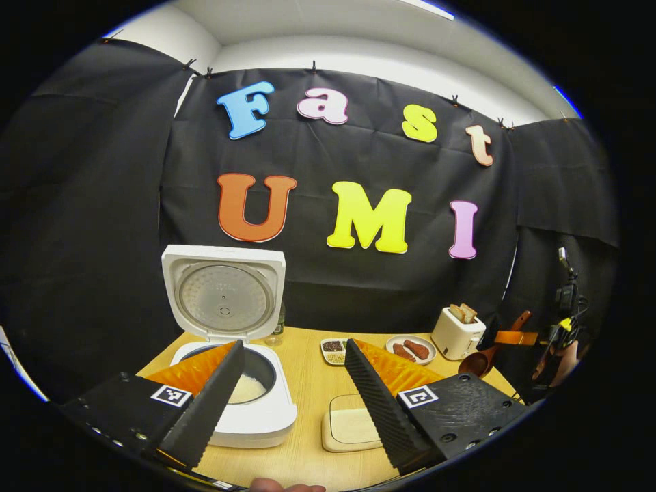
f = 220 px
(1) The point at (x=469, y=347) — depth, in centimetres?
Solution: 57 cm from the camera.
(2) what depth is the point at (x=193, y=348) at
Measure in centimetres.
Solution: 37 cm or so.
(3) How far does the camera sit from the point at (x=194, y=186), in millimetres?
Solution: Estimated at 780 mm.
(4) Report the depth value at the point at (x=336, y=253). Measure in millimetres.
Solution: 897 mm.
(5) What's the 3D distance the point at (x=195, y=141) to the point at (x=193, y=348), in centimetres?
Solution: I'd say 94 cm.
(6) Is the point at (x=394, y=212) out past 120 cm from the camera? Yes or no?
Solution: no
